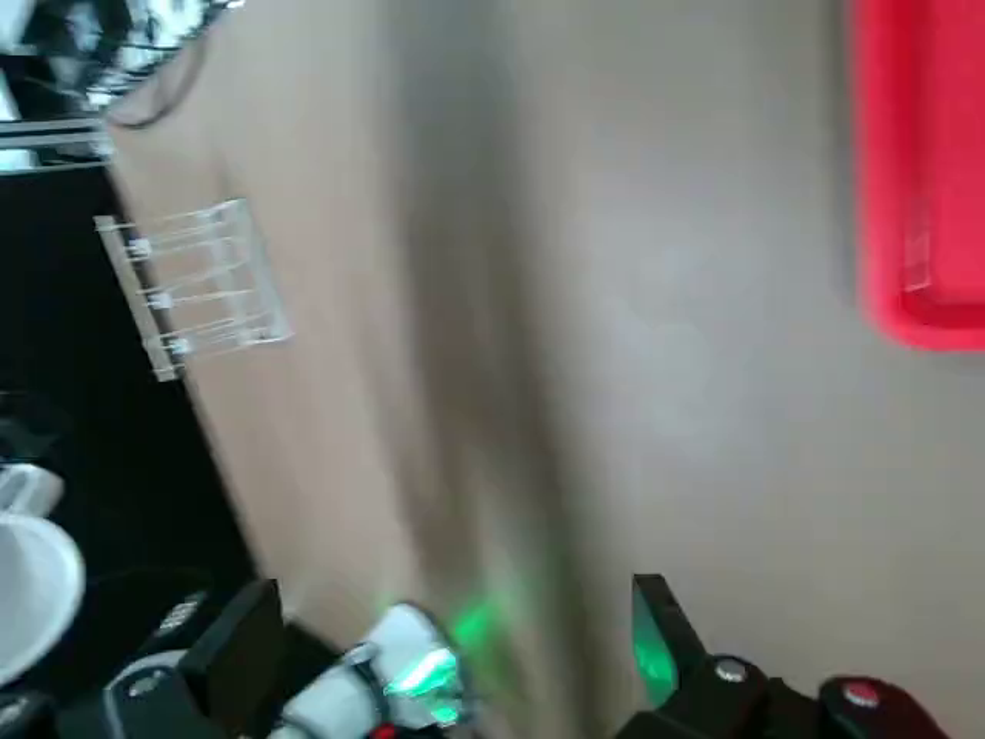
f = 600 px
fingertip-to-red tray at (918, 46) lateral offset - right by 0.254 m
forward end effector travel left to the red tray - 0.217 m
Aim at the red tray image vertical direction - up
